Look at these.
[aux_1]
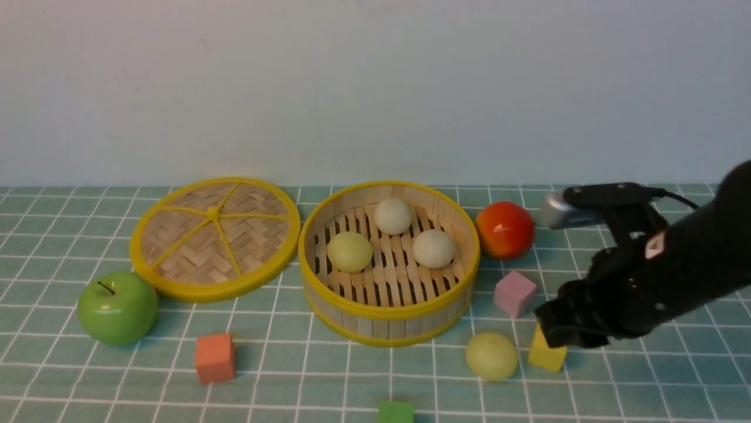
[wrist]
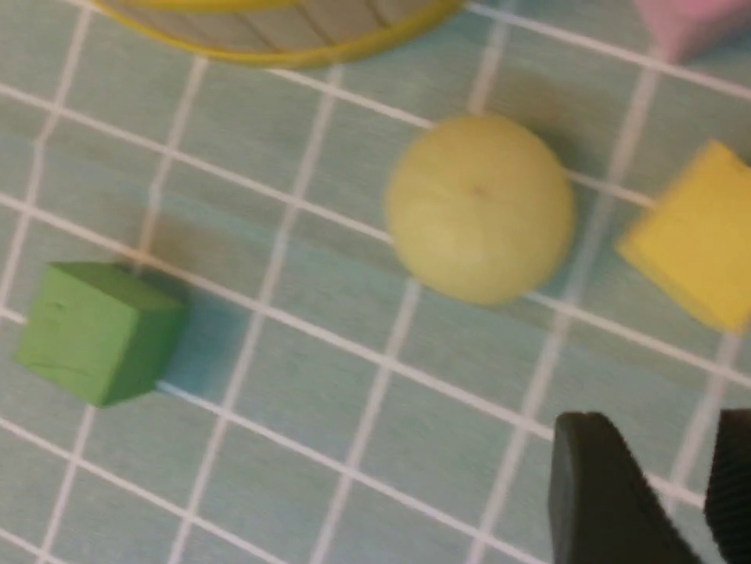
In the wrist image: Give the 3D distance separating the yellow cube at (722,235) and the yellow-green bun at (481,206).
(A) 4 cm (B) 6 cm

B

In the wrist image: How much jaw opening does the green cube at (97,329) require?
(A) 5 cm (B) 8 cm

A

